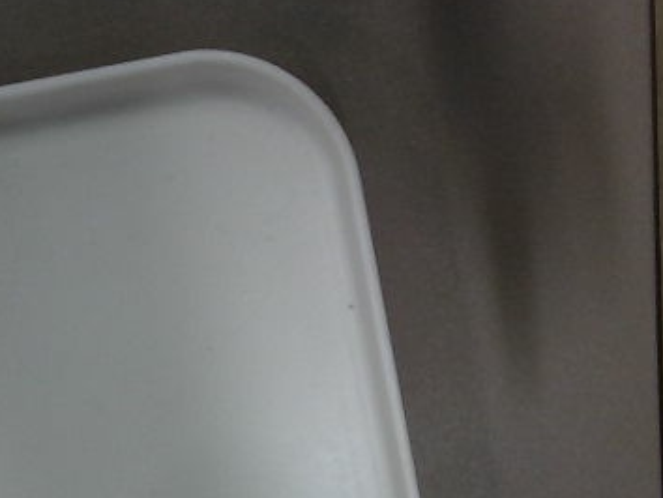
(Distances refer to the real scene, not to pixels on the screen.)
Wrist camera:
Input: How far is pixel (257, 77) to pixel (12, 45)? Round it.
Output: Close to 6cm.
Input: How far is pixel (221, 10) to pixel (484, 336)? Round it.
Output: Close to 10cm.
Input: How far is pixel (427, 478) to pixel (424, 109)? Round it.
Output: Close to 10cm.
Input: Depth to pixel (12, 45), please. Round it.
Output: Estimated at 21cm.
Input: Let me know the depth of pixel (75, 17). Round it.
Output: I'd estimate 21cm.
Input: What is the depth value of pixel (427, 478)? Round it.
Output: Depth: 23cm.
